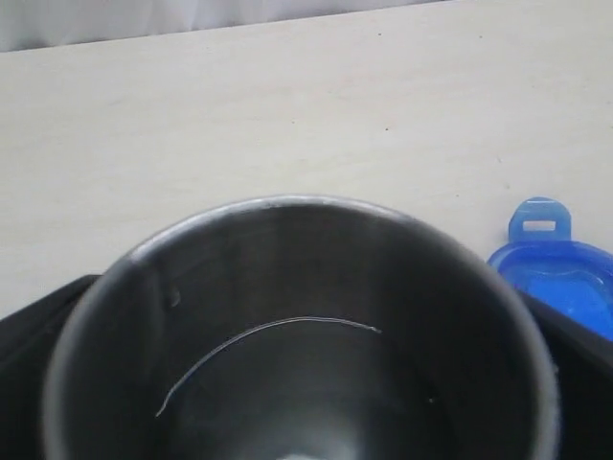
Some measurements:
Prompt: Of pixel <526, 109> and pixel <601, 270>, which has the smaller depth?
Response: pixel <601, 270>

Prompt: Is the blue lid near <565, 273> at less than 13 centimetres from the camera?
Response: No

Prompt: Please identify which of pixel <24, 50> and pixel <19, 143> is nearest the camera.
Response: pixel <19, 143>

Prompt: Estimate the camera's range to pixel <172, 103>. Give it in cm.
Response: 38.7

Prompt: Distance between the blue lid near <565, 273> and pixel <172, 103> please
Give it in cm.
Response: 30.6

